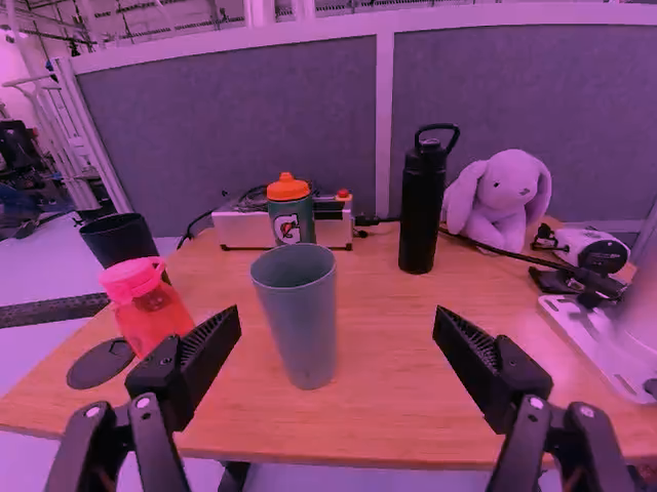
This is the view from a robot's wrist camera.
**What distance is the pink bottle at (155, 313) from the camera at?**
about 0.263 m

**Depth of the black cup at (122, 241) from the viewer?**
about 0.379 m

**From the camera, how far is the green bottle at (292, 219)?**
about 0.386 m

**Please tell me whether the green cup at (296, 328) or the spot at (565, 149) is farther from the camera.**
the spot at (565, 149)

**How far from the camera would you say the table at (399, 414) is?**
about 0.268 m

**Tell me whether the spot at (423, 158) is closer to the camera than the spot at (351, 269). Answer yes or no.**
yes

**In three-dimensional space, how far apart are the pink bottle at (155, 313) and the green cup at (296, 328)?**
about 0.159 m

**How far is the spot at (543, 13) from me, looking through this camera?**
about 0.503 m

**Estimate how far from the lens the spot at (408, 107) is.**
about 0.617 m

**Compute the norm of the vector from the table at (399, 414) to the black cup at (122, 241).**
about 0.465 m

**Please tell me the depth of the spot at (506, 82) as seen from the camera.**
about 0.576 m

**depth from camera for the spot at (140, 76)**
about 0.618 m

